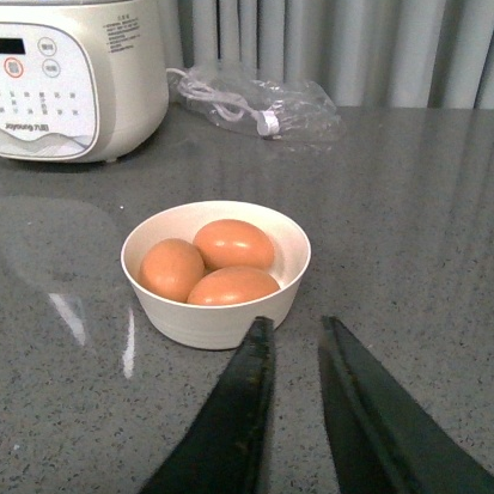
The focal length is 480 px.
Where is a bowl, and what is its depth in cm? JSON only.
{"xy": [199, 327], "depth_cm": 26.8}
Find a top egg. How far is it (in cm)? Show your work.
Location: (227, 241)
Edge pixels: (194, 244), (272, 244)
Apparent span = 272 - 194 = 78 px
Physical span: about 5.4 cm
Depth = focal length * physical span / apparent span = 480 * 5.4 / 78 = 33.2 cm
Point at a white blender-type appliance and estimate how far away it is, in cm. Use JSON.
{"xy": [52, 42], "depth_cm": 42.7}
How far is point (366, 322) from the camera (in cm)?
31.2
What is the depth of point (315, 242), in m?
0.395
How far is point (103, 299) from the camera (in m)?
0.331
